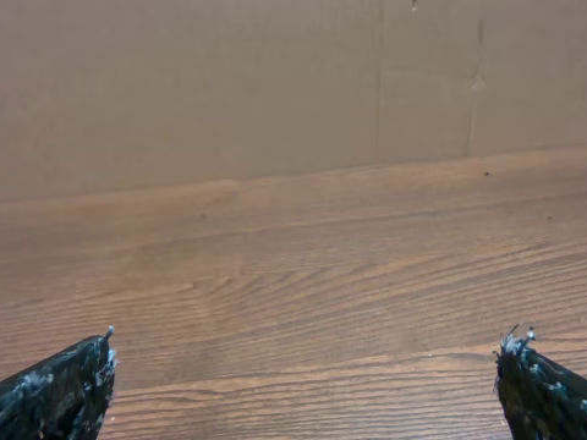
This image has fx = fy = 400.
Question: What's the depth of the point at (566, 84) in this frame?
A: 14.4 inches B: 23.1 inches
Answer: B

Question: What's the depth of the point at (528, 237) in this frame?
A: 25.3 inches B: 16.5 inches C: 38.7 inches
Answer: B

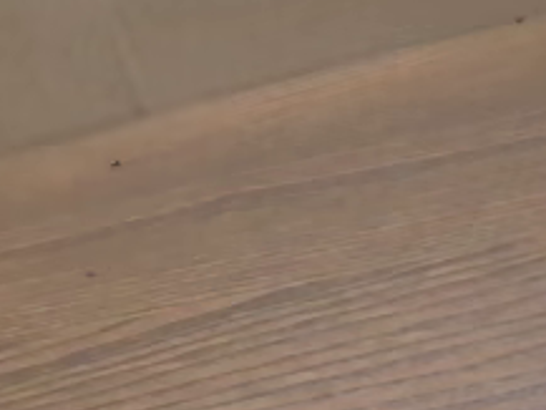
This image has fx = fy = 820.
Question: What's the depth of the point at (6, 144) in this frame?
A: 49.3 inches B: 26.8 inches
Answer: B

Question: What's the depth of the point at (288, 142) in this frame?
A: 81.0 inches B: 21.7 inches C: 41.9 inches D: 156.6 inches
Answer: B

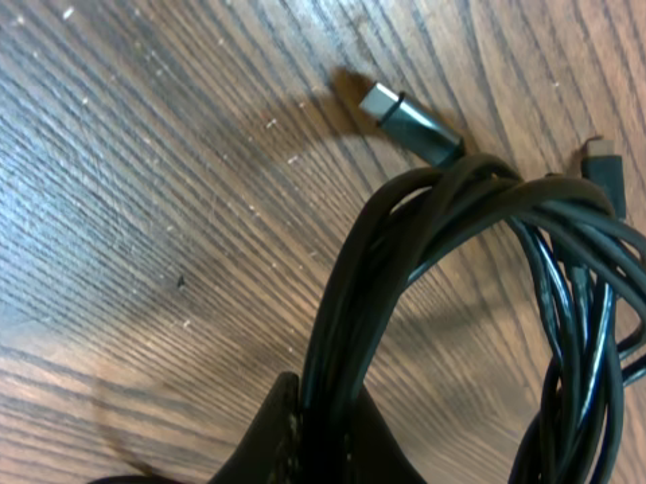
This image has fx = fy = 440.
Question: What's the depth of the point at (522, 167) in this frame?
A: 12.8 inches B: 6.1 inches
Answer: B

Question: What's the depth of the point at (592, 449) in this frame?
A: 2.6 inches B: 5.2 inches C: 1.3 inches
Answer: B

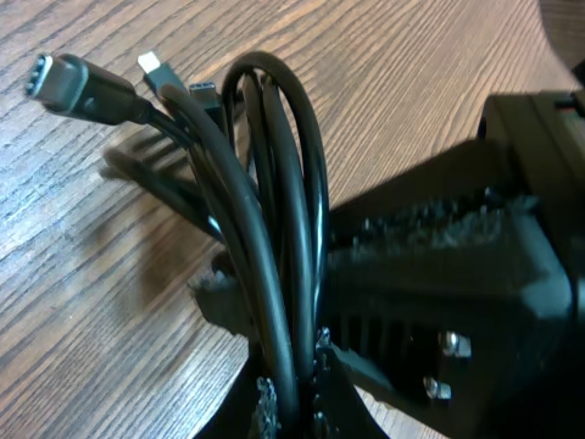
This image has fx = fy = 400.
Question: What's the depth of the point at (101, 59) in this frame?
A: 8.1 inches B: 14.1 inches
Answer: A

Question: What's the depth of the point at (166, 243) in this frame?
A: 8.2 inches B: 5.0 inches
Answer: A

